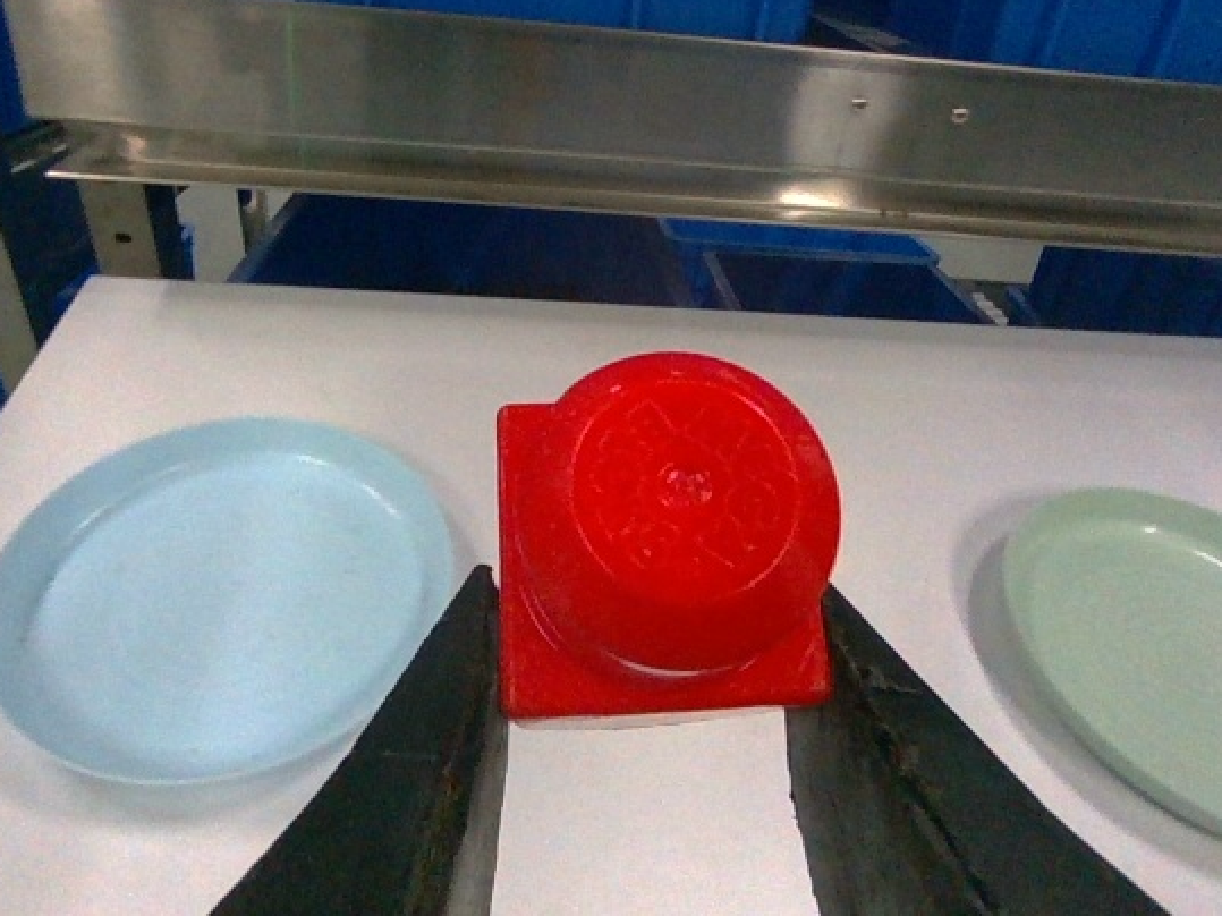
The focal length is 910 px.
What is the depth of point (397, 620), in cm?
37.3
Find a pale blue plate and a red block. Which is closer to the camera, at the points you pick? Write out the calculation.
Pale blue plate: at (218, 590), depth ≈ 37.8 cm
Red block: at (663, 536), depth ≈ 7.4 cm
Depths: 7.4 < 37.8
Answer: red block
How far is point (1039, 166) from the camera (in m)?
0.509
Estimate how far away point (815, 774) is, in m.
0.086
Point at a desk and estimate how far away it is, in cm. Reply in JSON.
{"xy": [910, 418], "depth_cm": 52.2}
